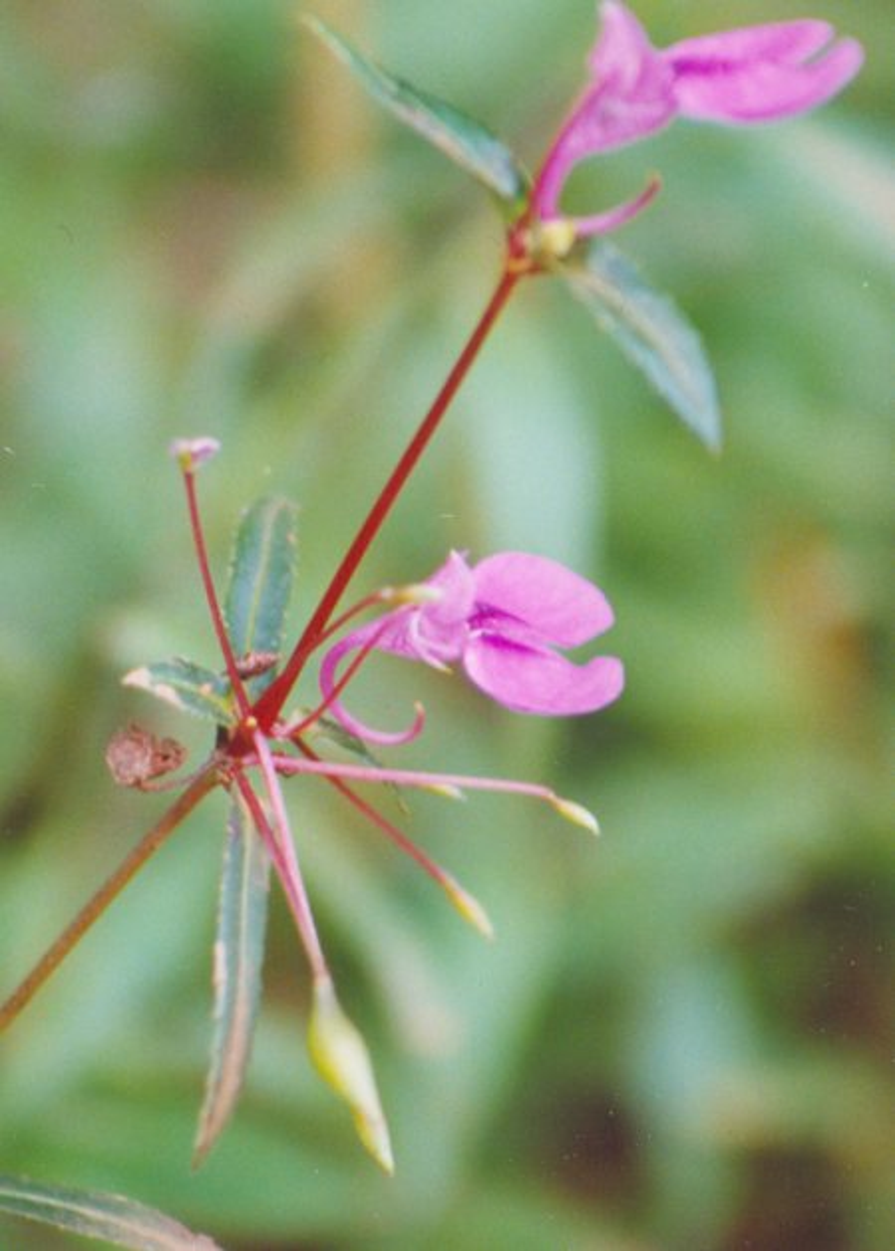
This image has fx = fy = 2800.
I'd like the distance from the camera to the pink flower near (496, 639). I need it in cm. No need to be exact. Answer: That's 18 centimeters.
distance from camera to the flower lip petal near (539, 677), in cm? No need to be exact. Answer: 18 centimeters from the camera.
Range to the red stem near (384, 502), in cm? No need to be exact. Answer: Estimated at 18 centimeters.
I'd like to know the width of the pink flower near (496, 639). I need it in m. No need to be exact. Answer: My estimate is 0.01 meters.
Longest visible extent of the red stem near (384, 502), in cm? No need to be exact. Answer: Somewhere around 3 centimeters.
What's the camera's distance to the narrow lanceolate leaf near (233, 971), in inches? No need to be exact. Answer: Its depth is about 7 inches.
